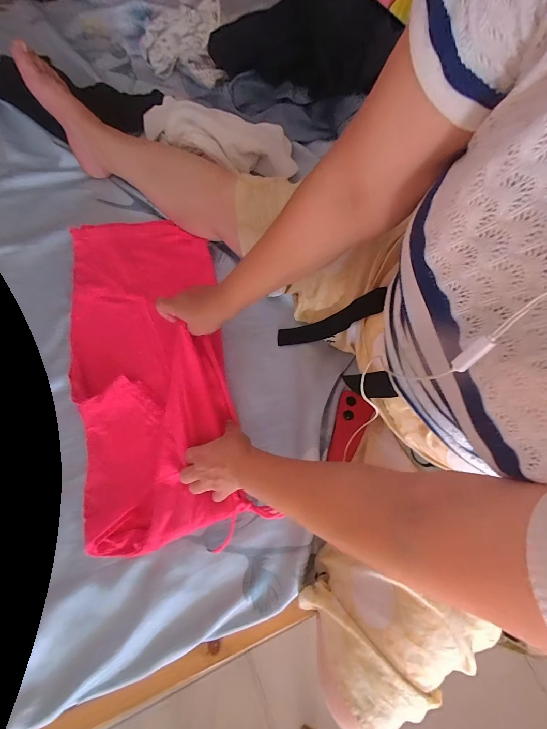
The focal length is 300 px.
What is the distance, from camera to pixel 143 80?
2.280ft

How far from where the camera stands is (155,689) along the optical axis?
1.260 feet

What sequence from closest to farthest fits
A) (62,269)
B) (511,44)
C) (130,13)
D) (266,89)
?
(511,44) < (62,269) < (266,89) < (130,13)

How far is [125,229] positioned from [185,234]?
0.385 feet

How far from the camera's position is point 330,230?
0.316 metres

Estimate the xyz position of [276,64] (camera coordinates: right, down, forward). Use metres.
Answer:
(0.007, -0.634, 0.628)

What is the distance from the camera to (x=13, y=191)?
592 millimetres

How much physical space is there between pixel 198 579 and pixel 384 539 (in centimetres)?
32.2

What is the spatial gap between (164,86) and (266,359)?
69.3 cm

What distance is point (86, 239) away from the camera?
564 millimetres

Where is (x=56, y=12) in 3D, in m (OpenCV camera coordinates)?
(-0.531, -0.861, 0.727)

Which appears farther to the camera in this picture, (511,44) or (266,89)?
(266,89)

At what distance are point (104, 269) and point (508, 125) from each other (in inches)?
23.54

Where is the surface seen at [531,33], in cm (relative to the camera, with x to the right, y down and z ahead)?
(12.4, -15.9, 14.3)

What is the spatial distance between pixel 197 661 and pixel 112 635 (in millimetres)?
118

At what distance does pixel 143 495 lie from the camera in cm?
43.0

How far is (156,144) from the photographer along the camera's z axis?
547 mm

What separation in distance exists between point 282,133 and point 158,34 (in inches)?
14.41

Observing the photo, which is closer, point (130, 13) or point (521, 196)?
point (521, 196)

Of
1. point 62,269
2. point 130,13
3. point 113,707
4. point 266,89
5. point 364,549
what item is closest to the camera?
point 364,549

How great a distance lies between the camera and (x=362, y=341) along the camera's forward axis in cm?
39.3

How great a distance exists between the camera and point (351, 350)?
1.597ft

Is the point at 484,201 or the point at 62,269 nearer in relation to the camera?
the point at 484,201
